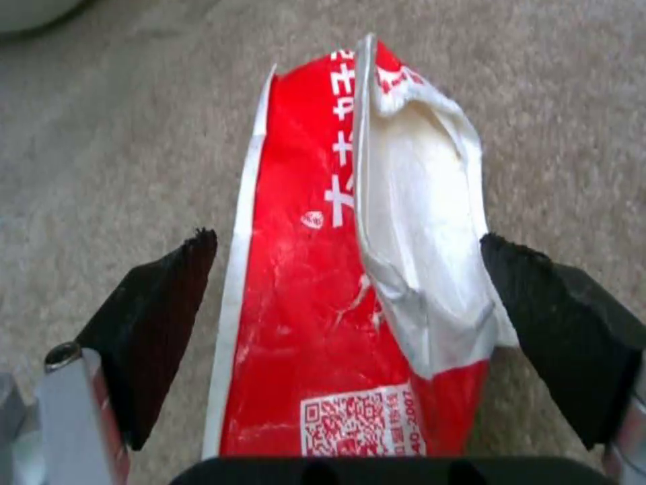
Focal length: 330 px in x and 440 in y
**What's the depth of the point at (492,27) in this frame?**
19.0 cm

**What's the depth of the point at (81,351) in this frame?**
6.7 cm

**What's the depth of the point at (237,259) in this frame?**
13.1 cm

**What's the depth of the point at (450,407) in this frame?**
9.5 cm

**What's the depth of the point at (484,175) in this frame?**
14.9 cm

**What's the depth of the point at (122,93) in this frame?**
22.1 cm

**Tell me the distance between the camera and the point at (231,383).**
11.1 cm

